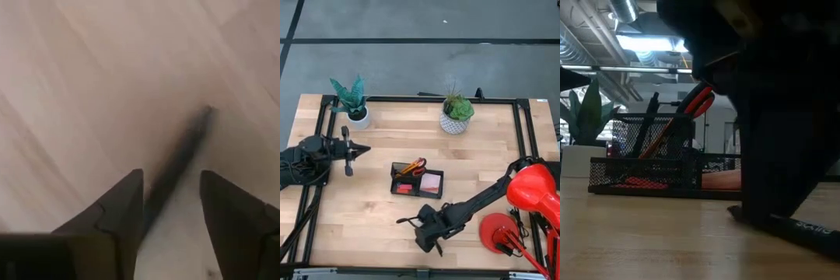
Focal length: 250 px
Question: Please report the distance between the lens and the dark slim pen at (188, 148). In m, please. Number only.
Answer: 0.110

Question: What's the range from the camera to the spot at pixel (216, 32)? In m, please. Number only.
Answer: 0.101

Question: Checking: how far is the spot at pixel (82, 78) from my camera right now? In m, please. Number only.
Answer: 0.117

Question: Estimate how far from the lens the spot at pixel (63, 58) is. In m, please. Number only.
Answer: 0.118

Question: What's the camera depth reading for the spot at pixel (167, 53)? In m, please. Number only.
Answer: 0.107

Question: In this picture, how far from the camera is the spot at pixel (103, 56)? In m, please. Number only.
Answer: 0.113

